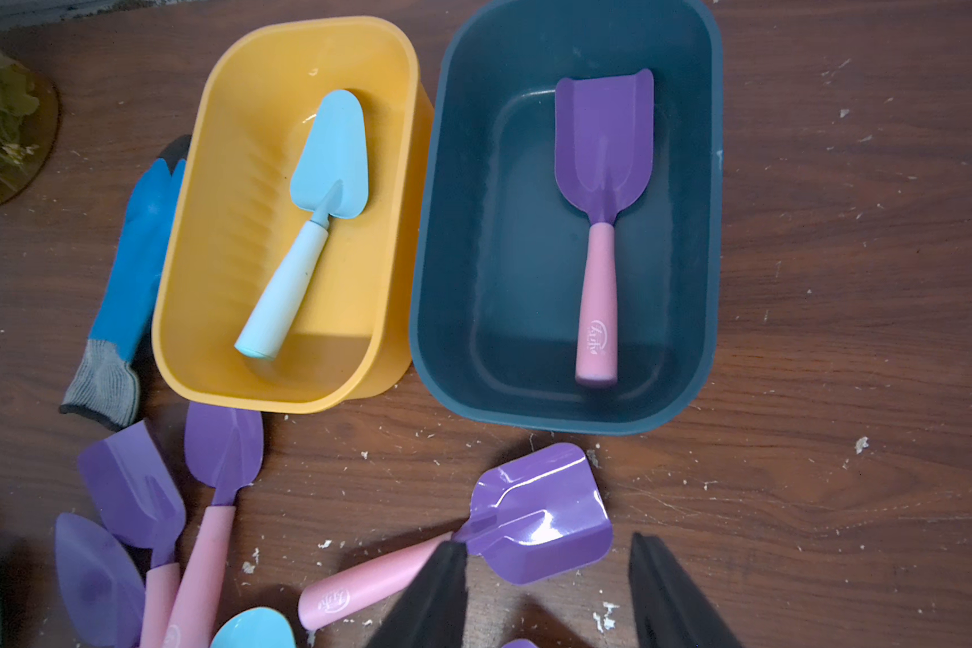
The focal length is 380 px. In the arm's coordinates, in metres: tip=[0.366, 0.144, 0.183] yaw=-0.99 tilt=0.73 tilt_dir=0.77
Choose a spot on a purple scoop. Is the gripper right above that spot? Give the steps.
Purple scoop: pixel (539, 514)
Spot straight below the gripper: (571, 495)
Gap right in the picture ≈ -0.021 m
Gap up in the picture ≈ -0.012 m
Picture right, in the arm's axes = (cos(yaw), sin(yaw)) = (cos(-0.99), sin(-0.99)) = (0.549, -0.836)
Picture up, in the arm's axes = (-sin(yaw), cos(yaw)) = (0.836, 0.549)
Move = gap right · picture right + gap up · picture up = -0.021 · (0.549, -0.836) + (-0.012) · (0.836, 0.549) = (-0.022, 0.011) m
Target = tip + move = (0.366, 0.144) + (-0.022, 0.011) = (0.344, 0.155) m
Distance to move = √((-0.022)² + 0.011²) = 0.025 m
Lined up (within 0.02 m)? 0.025 ≥ 0.02, so no
